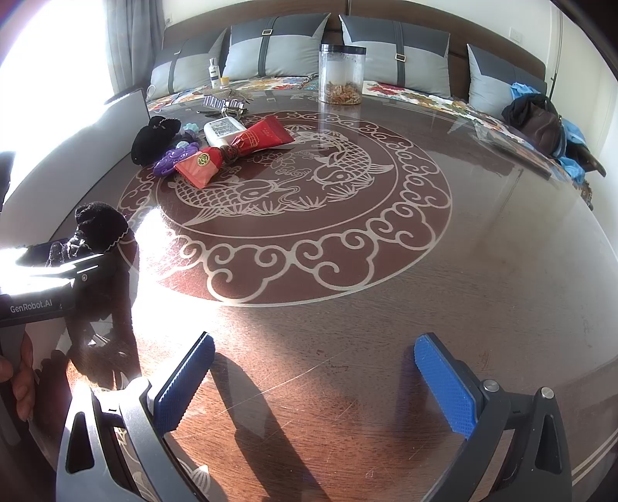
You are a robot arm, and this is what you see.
Which is nearer in depth, the spot at pixel 311,205 or the spot at pixel 402,304?
=> the spot at pixel 402,304
What's the depth of the spot at pixel 454,177 in this frame?
=> 21.2 centimeters
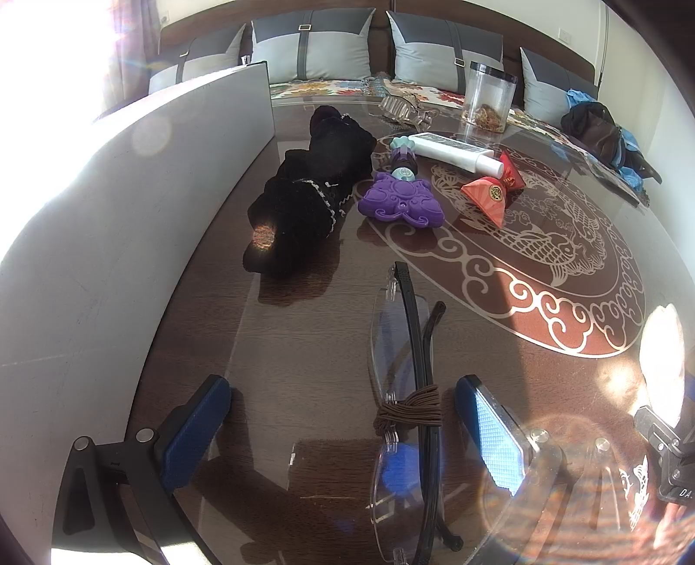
Which is nearer in depth, the spot at pixel 402,429 or the purple toy at pixel 402,202?
=> the spot at pixel 402,429
What's the depth of the red pouch at pixel 489,198 in this frame?
=> 16.9 centimeters
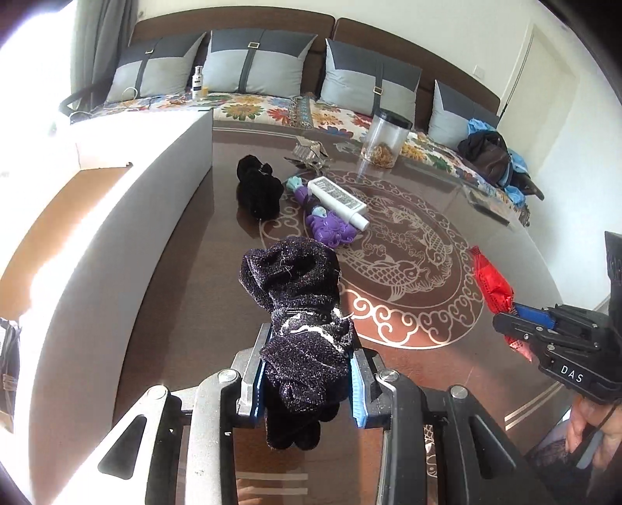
Which is nearer in depth, the brown table at pixel 186,295 or the white box at pixel 128,217?
=> the white box
What's the depth of the silver hair clip at pixel 311,152 in this frame?
=> 33.8 centimeters
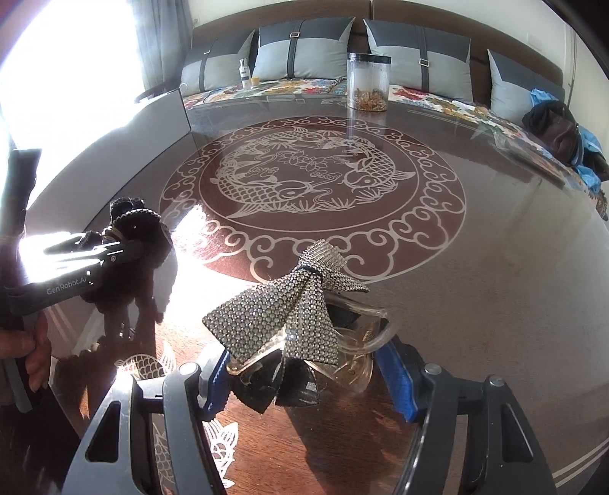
Which is nearer in depth, the spot at pixel 426,267 or the jar at pixel 368,82?
=> the spot at pixel 426,267
What's the depth of the spot at pixel 201,332 in this frame?
=> 13.6 centimeters
